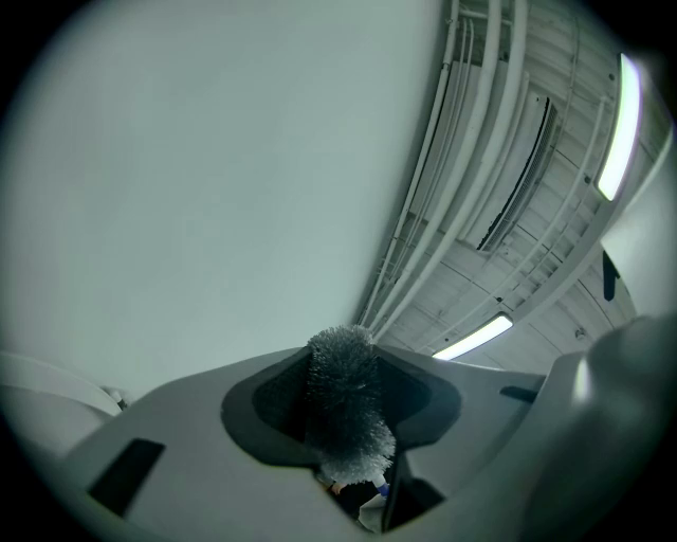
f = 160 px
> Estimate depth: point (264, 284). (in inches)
I'd say 21.4 in.
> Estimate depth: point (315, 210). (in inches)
I'd say 22.2 in.
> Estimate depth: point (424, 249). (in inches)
I'd say 49.3 in.
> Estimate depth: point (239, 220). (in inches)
I'd say 13.8 in.
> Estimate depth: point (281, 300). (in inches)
I'd say 26.9 in.
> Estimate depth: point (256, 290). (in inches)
I'd say 20.6 in.
